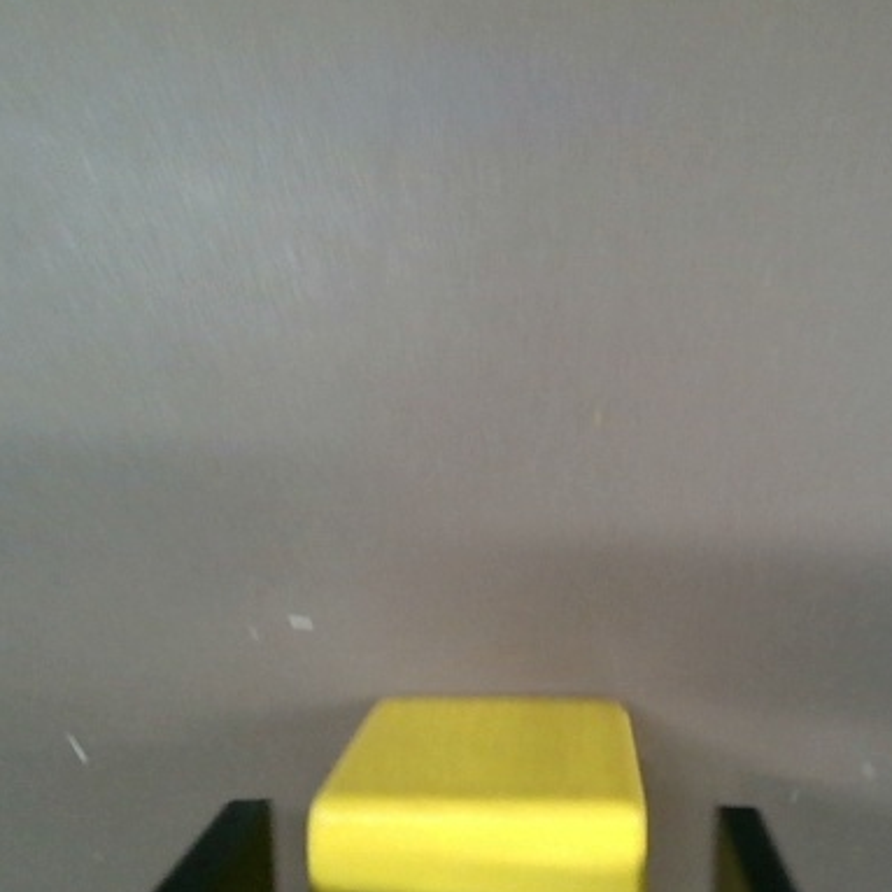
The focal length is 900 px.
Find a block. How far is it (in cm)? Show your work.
Location: (478, 883)
Opposite edges: (310, 882), (646, 882)
Size in pixels = 646 - 310 = 336 px
Real size ~ 4.8 cm
Depth = focal length * real size / size in pixels = 900 * 4.8 / 336 = 12.9 cm
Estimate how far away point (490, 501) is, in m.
0.17
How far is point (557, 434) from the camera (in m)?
0.17
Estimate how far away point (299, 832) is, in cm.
18.5
